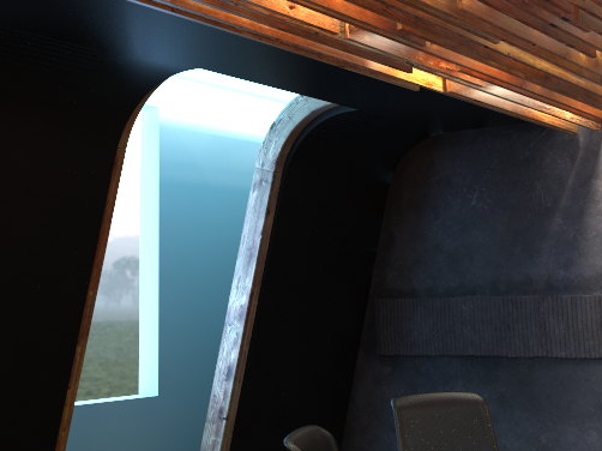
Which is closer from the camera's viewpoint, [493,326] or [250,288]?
[250,288]

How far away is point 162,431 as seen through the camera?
8301mm

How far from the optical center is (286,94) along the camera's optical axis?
9457 millimetres

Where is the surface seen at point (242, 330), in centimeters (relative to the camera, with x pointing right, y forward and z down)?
(-42, 775, 74)

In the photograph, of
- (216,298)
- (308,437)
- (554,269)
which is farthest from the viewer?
(216,298)

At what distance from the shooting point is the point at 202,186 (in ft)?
29.0

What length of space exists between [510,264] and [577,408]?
1129mm

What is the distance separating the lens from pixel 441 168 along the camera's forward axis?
28.7 ft

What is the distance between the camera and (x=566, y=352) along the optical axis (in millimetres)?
8111

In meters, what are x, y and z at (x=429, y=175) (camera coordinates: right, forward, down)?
(1.06, 8.81, -0.42)

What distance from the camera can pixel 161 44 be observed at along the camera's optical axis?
538 centimetres

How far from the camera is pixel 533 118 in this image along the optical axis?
7.23 meters

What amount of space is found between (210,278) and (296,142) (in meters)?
1.73

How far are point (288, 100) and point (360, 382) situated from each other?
258 centimetres

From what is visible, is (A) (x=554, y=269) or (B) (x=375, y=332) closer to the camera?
(A) (x=554, y=269)

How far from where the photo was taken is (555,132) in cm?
821

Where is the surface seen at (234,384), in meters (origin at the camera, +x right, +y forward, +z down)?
(-0.48, 7.79, 1.11)

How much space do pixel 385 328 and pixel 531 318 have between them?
1271 mm

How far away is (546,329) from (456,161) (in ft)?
4.85

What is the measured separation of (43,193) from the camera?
5889mm

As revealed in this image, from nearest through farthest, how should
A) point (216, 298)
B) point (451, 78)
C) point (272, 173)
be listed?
point (451, 78)
point (272, 173)
point (216, 298)

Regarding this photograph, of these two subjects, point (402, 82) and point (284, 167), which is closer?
point (402, 82)

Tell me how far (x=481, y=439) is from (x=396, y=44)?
2.20 meters
